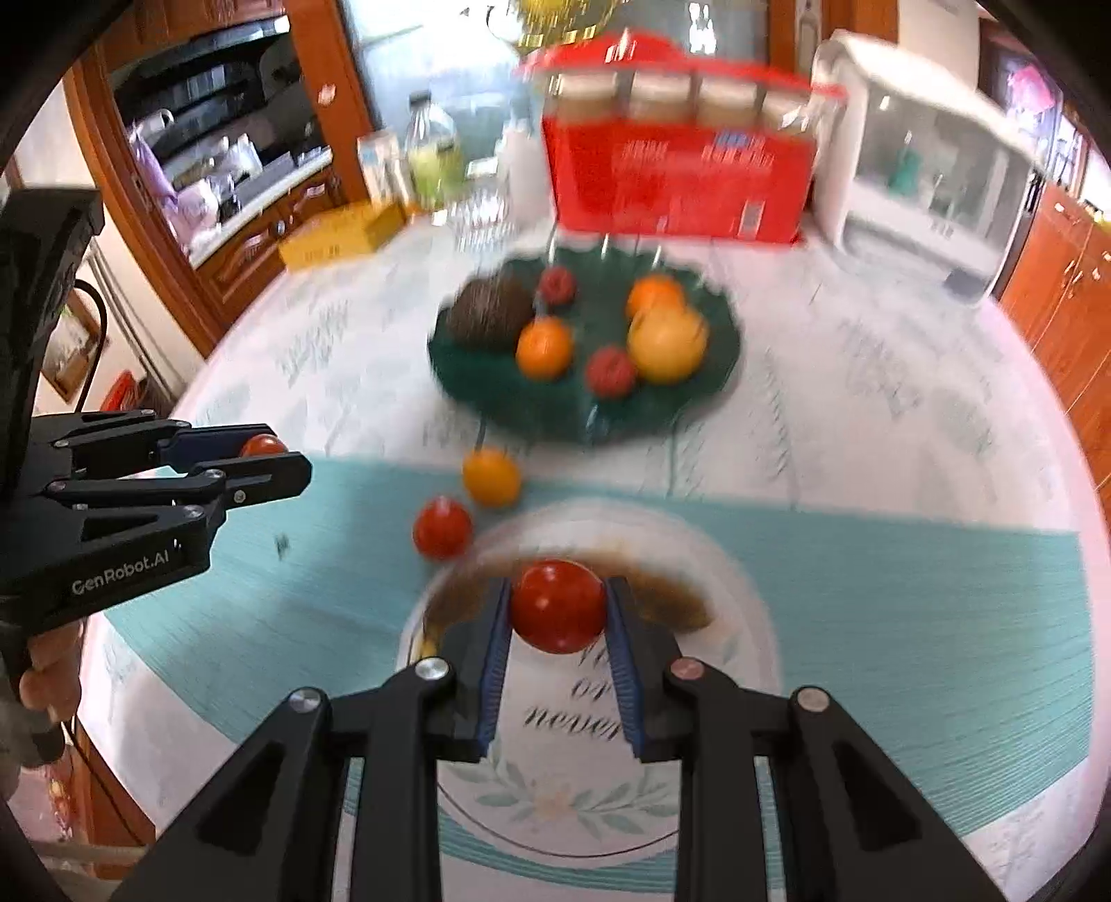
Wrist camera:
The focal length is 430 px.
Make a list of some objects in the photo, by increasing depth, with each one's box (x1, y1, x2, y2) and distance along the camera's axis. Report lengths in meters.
yellow round fruit: [462, 448, 522, 508], 0.237 m
yellow round fruit: [627, 307, 709, 384], 0.255 m
red berry: [585, 346, 637, 400], 0.264 m
orange fruit: [516, 316, 574, 381], 0.274 m
dark avocado: [446, 273, 535, 352], 0.285 m
orange fruit: [626, 273, 686, 319], 0.293 m
dark green plate: [428, 248, 742, 445], 0.295 m
red gift box: [524, 31, 844, 244], 0.340 m
clear glass cup: [446, 158, 515, 252], 0.405 m
clear plastic bottle: [404, 91, 465, 210], 0.416 m
yellow box: [279, 201, 406, 270], 0.445 m

